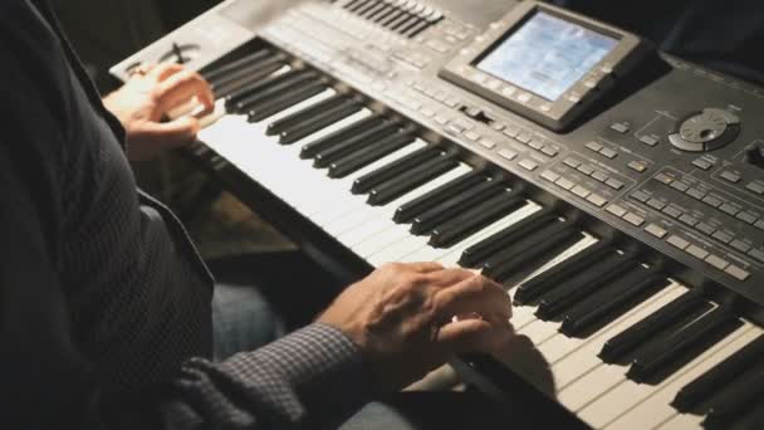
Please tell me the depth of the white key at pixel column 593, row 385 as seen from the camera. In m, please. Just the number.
0.759

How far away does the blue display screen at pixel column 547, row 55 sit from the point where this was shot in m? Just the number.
0.961

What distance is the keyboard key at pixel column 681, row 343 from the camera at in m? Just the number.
0.769

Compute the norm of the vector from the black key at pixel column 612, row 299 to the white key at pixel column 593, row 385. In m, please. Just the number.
0.073

